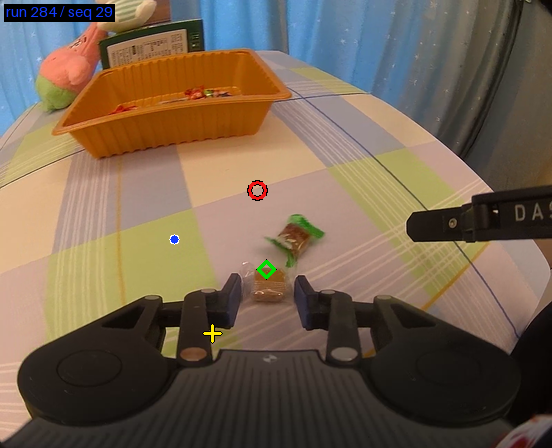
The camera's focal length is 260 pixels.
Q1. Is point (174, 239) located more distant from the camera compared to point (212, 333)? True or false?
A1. true

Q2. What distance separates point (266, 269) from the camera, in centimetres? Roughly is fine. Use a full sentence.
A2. Along the camera's viewing axis, point (266, 269) is 17 cm out.

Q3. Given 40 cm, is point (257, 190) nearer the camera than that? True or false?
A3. true

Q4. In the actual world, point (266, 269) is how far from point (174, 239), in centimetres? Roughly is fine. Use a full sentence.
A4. The 3D distance between point (266, 269) and point (174, 239) comes to 8 cm.

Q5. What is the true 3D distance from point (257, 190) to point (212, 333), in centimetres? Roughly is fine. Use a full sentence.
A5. The distance from point (257, 190) to point (212, 333) is 14 cm.

